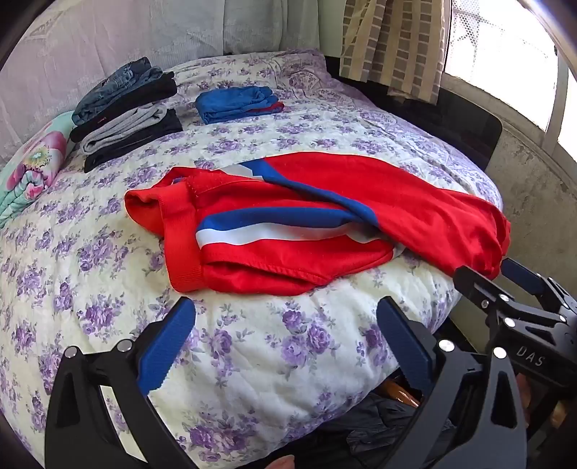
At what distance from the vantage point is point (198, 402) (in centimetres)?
11.8

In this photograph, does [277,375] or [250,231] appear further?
[250,231]

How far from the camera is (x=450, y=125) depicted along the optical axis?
0.529 meters

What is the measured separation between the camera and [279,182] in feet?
0.713

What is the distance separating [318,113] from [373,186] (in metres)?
0.376

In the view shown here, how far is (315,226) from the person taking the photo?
20.6cm

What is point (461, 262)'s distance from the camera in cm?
20.5

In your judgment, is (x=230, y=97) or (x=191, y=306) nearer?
(x=191, y=306)

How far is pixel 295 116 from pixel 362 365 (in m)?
0.543

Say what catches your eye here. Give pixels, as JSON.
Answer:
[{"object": "flowered pillow", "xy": [36, 162]}]

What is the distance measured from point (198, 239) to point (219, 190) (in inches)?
2.13

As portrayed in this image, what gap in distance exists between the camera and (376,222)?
19.7 centimetres

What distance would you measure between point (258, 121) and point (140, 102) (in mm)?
293

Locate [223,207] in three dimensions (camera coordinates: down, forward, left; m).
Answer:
(-0.028, 0.205, 0.059)

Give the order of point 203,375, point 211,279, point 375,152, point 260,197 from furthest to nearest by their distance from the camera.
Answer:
point 375,152 → point 260,197 → point 211,279 → point 203,375

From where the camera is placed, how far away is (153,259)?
204 millimetres

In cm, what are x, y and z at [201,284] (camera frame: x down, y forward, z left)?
(3.9, 17.3, 7.0)

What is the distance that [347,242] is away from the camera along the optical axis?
0.224m
